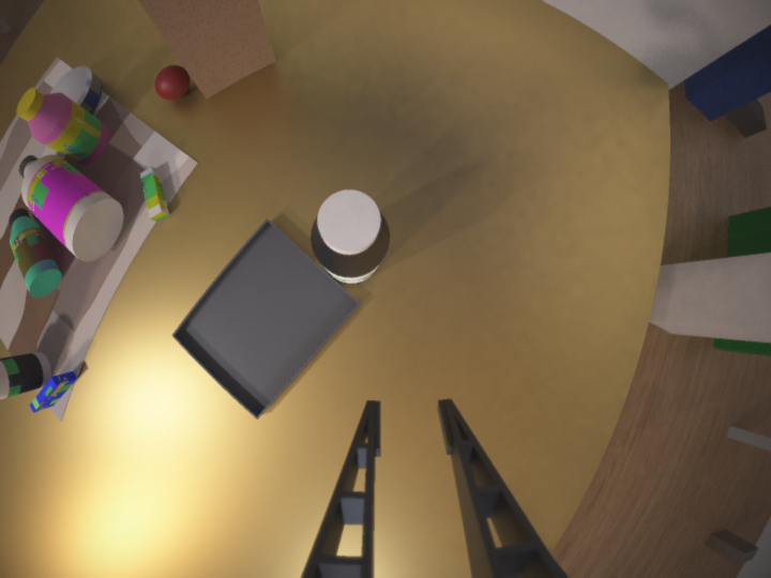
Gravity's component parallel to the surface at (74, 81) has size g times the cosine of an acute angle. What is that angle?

90 deg

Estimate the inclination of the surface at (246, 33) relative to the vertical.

0 deg

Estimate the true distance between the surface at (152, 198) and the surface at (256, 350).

0.181 m

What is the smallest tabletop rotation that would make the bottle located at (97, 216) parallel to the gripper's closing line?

31 deg

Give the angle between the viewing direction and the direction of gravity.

5 deg

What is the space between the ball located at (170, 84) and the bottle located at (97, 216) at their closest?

0.114 m

